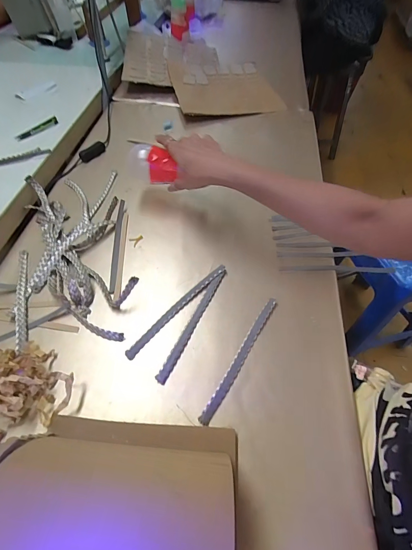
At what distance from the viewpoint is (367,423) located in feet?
1.169

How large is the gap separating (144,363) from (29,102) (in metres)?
0.732

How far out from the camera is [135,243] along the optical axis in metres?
0.501

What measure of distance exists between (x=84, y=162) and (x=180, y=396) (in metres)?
0.517

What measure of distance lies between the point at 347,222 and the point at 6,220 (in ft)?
1.749

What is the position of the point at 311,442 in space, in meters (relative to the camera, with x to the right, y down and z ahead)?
(0.119, 0.187, 0.334)

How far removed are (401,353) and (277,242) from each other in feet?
3.145

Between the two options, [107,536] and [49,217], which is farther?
[49,217]

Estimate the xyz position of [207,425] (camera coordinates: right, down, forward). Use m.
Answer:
(0.002, 0.170, 0.337)

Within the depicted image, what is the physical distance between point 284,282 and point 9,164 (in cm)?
55.2

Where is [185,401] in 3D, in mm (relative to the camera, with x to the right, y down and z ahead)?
(-24, 150, 354)

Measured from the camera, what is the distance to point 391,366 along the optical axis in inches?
44.19

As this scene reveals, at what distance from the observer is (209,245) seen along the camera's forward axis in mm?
502

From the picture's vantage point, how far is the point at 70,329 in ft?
1.344

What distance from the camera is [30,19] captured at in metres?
0.913

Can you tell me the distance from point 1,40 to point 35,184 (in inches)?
31.15

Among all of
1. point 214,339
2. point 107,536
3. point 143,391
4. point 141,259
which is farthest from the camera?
point 141,259

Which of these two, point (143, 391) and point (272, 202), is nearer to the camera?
point (143, 391)

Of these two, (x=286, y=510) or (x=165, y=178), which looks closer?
(x=286, y=510)

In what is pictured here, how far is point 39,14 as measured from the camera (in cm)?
90.0

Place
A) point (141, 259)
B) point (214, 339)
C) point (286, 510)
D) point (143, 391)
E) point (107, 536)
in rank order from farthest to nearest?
1. point (141, 259)
2. point (214, 339)
3. point (143, 391)
4. point (286, 510)
5. point (107, 536)

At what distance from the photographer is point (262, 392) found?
1.193 ft

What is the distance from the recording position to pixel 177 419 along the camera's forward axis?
1.118ft
